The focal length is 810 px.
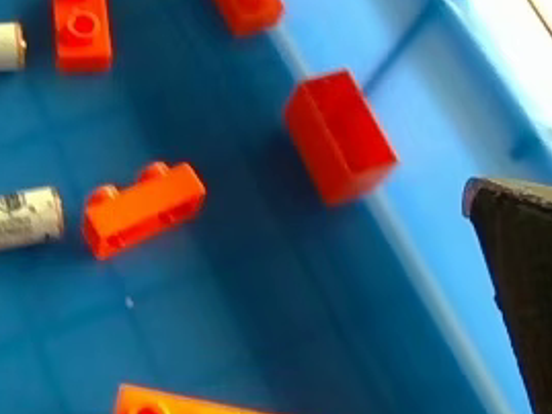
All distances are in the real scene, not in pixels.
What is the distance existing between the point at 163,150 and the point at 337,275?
57mm

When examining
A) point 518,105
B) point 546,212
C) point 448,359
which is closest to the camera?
point 546,212

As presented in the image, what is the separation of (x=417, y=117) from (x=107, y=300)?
88 millimetres

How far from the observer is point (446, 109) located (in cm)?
19.8

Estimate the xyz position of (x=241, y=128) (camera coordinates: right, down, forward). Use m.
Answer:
(-0.010, -0.022, 0.230)

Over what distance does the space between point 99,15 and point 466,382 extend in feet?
0.448

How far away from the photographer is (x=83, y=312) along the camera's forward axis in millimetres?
196

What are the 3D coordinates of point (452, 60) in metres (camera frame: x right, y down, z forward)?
(0.039, -0.033, 0.192)

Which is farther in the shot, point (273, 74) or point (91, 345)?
point (273, 74)

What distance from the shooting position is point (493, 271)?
0.342ft

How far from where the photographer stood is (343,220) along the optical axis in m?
0.224

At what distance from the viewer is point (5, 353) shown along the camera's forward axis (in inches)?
7.36

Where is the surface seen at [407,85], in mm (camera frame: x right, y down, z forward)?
(31, -30, 205)

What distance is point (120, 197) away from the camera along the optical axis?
0.199 m

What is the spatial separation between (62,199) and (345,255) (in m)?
0.075

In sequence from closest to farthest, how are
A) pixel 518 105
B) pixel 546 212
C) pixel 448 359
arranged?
pixel 546 212 < pixel 518 105 < pixel 448 359

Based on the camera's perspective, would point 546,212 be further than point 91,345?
No

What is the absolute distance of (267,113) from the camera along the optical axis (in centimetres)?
23.4

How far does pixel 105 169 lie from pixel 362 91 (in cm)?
7.0

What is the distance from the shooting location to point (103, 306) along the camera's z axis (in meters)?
0.198

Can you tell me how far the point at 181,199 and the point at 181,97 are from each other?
3.9 centimetres

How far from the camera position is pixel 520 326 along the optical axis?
0.098 m
